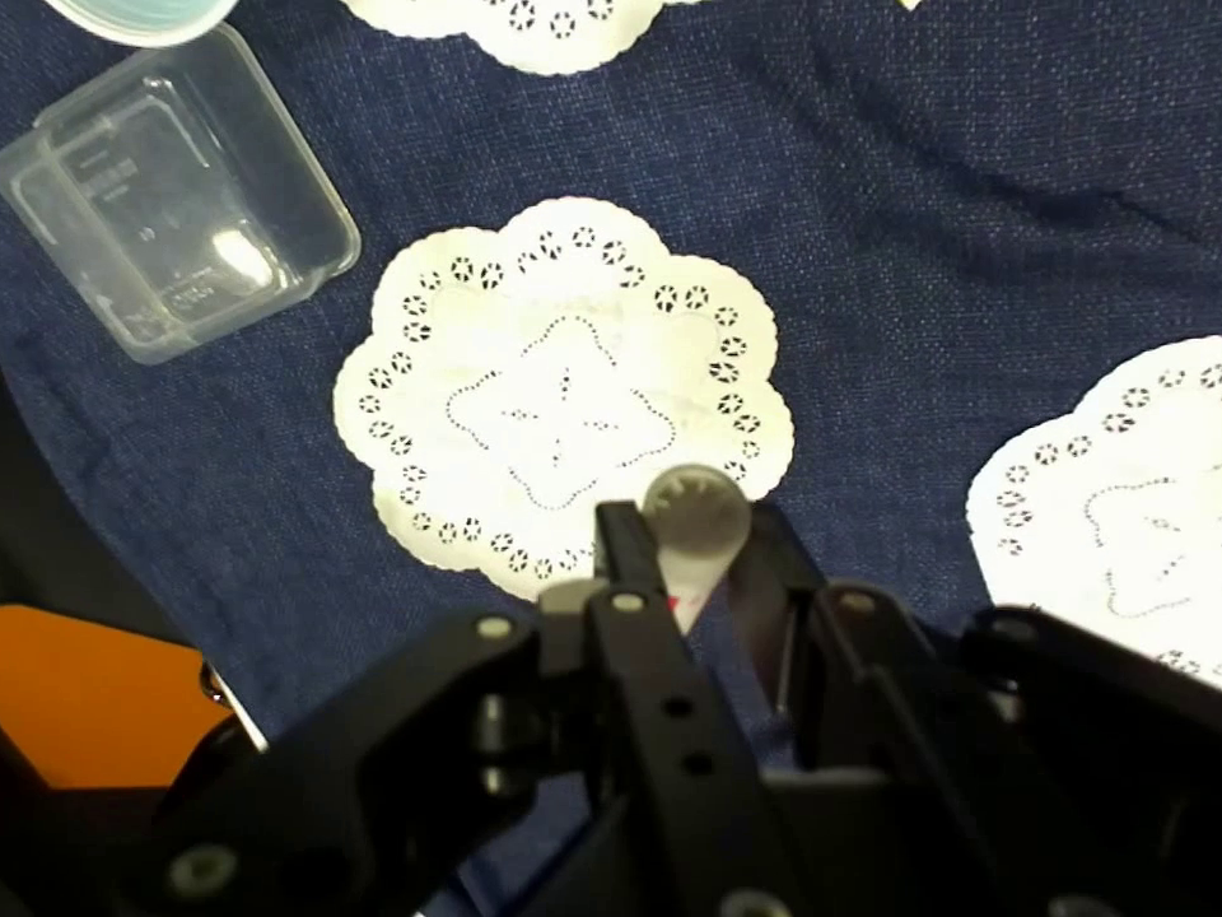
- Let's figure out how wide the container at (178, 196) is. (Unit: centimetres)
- Approximately 13.0 centimetres
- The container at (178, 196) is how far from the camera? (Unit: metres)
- Approximately 0.419 metres
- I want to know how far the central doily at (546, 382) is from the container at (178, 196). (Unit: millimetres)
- Approximately 201 millimetres
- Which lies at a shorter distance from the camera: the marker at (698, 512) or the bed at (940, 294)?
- The marker
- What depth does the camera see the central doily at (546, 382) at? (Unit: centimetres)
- Approximately 50.0 centimetres
